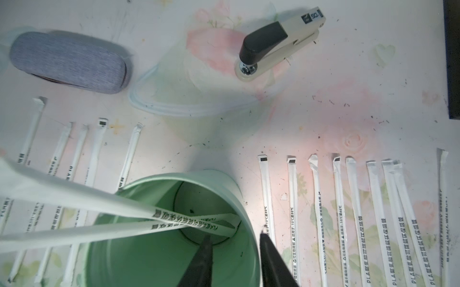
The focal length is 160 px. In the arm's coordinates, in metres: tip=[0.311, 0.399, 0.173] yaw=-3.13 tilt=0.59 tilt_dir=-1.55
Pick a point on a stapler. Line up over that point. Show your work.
Stapler: pixel (273, 42)
Spot straight below the gripper: (233, 197)
Error right in the picture ~ 0.052 m
Error up in the picture ~ 0.198 m
Picture right, in the arm's axes = (cos(yaw), sin(yaw)) = (cos(-3.13), sin(-3.13)) = (-1.000, -0.012)
Picture up, in the arm's axes = (-sin(yaw), cos(yaw)) = (0.012, -1.000)
Move = error right * picture right + error up * picture up = 0.052 * (-1.000, -0.012) + 0.198 * (0.012, -1.000) = (-0.050, -0.199) m
New position = tip + move = (0.311, 0.399) + (-0.050, -0.199) = (0.261, 0.200) m
Length of the move = sqrt((-0.050)**2 + (-0.199)**2) = 0.205 m
Lined up already (within 0.02 m)? 0.205 >= 0.02, so no
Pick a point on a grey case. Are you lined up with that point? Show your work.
Grey case: pixel (77, 64)
Spot straight below the gripper: (233, 197)
Error right in the picture ~ -0.227 m
Error up in the picture ~ 0.179 m
Picture right, in the arm's axes = (cos(yaw), sin(yaw)) = (cos(-3.13), sin(-3.13)) = (-1.000, -0.012)
Picture up, in the arm's axes = (-sin(yaw), cos(yaw)) = (0.012, -1.000)
Move = error right * picture right + error up * picture up = -0.227 * (-1.000, -0.012) + 0.179 * (0.012, -1.000) = (0.229, -0.176) m
New position = tip + move = (0.311, 0.399) + (0.229, -0.176) = (0.540, 0.223) m
Length of the move = sqrt(0.229**2 + (-0.176)**2) = 0.289 m
Lined up (within 0.02 m)? 0.289 >= 0.02, so no
